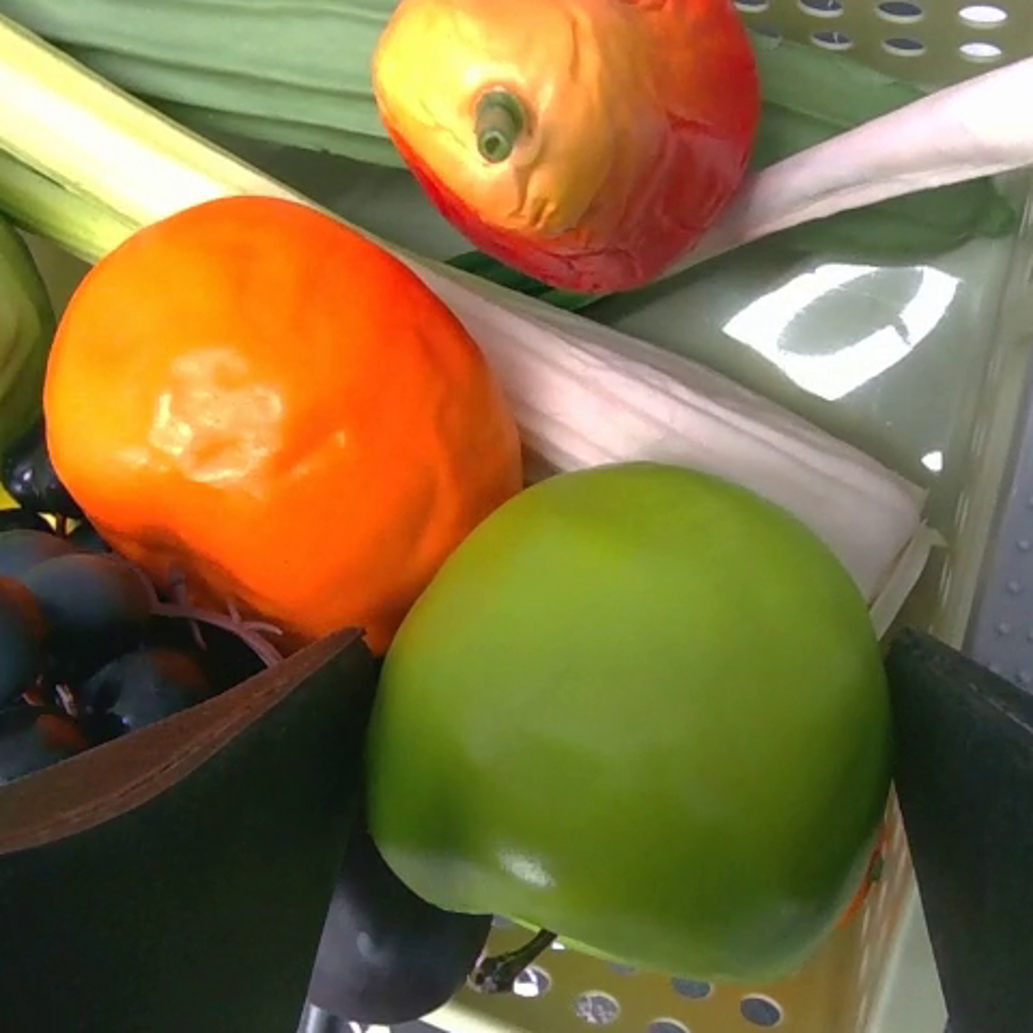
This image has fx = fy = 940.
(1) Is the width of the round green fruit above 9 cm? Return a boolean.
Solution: false
